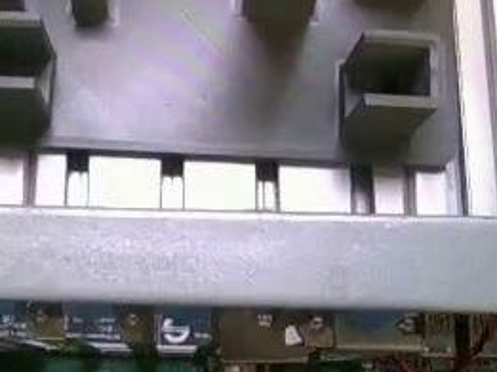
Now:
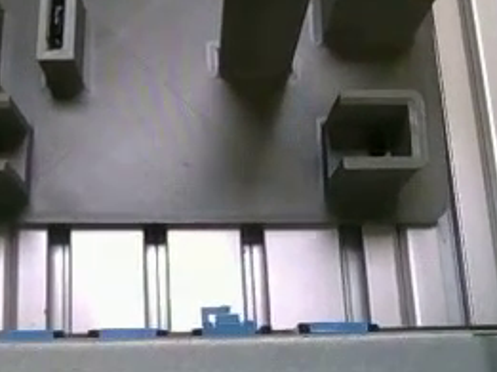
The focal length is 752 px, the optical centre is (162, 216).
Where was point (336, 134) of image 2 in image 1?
[354, 75]
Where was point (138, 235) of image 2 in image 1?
[155, 164]
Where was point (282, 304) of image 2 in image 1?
hidden
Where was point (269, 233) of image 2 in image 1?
[283, 169]
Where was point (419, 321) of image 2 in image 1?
hidden
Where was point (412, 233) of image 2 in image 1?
[420, 177]
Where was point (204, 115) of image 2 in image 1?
[226, 51]
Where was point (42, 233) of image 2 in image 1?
[61, 158]
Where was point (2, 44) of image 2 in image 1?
out of view
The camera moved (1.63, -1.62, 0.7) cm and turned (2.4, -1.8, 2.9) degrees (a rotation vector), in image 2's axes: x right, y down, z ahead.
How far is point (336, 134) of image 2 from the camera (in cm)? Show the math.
Same point in image 1: (354, 75)
Lens distortion: small
With the camera's turn undone = (354, 75) rotated by (-2.4, 1.8, -2.9) degrees = (371, 96)
Shift in y = 96 - 134 = -38 px
Pixels from centre = 96 - 216 = -120 px
Depth = (focal length * move down - pixels from centre * move ahead) / shift = (752 * (-1.62) - (-120) * 0.7) / (-38) = (-1218.24 - (-84)) / (-38) = -1134.24 / (-38) = 29.8 cm
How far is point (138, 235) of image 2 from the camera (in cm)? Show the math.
Same point in image 1: (155, 164)
Lens distortion: small
With the camera's turn undone = (155, 164) rotated by (-2.4, 1.8, -2.9) degrees = (177, 195)
Shift in y = 195 - 235 = -40 px
Pixels from centre = 195 - 216 = -21 px
Depth = (focal length * move down - pixels from centre * move ahead) / shift = (752 * (-1.62) - (-21) * 0.7) / (-40) = (-1218.24 - (-14.7)) / (-40) = -1203.54 / (-40) = 30.1 cm
